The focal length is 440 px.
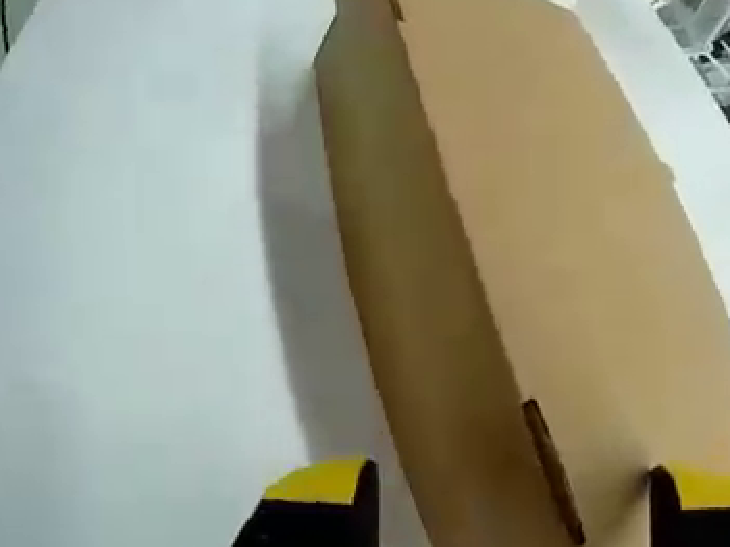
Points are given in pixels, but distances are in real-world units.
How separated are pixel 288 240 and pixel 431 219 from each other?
89mm

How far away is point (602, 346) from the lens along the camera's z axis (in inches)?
4.62

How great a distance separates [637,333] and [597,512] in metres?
0.064

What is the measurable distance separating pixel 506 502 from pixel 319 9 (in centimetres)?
31.6

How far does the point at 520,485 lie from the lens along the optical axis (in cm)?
10.4

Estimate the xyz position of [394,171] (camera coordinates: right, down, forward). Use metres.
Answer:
(0.010, -0.036, 0.154)

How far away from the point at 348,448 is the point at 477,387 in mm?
79

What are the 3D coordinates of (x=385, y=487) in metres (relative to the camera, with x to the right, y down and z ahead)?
(0.004, 0.090, 0.170)

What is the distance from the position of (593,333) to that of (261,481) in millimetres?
133

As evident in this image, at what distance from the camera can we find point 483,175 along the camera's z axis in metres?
0.129

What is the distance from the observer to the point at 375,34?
0.167 metres

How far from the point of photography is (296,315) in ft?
0.624

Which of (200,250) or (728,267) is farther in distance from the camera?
(728,267)

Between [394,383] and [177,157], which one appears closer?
[394,383]

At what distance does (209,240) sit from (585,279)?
154 millimetres

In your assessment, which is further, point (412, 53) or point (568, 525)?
point (412, 53)

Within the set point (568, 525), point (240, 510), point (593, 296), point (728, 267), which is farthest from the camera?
point (728, 267)

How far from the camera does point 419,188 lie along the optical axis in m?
0.140

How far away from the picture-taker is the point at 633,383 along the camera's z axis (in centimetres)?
11.6

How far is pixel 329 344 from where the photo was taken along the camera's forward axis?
19.0 centimetres

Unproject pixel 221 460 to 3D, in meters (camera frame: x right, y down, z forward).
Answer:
(-0.059, 0.070, 0.153)

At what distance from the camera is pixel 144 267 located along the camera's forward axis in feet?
0.562

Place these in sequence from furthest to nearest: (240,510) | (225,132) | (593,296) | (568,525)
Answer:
(225,132)
(240,510)
(593,296)
(568,525)
